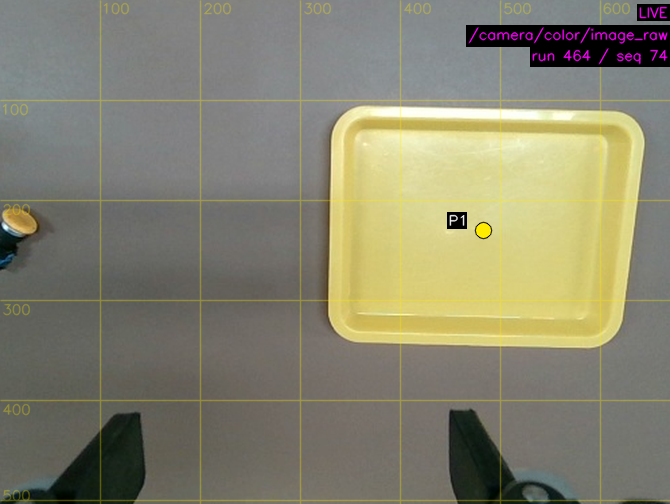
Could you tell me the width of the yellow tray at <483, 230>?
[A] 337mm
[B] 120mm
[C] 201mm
[A]
